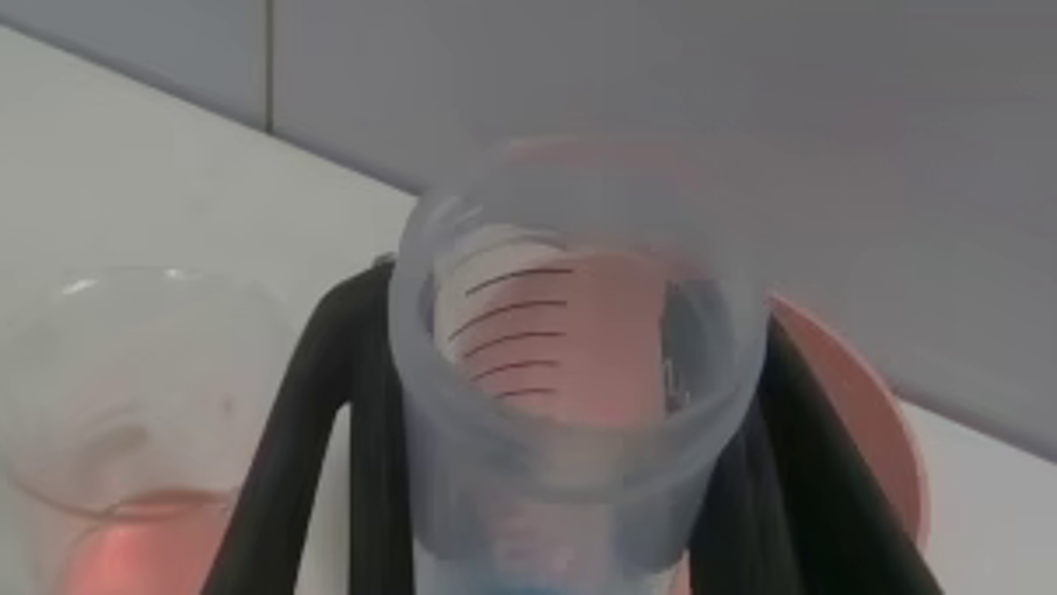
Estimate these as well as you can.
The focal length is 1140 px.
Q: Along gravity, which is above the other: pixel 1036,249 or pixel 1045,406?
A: Pixel 1036,249.
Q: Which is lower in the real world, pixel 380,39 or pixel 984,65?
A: Pixel 380,39.
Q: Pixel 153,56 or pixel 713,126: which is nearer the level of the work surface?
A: Pixel 153,56.
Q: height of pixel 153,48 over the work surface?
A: 2.1 cm.
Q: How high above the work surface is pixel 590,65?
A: 9.2 cm.
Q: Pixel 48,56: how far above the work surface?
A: 0.0 cm.
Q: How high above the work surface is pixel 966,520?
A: 0.0 cm.
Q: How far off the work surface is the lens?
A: 32.3 cm.
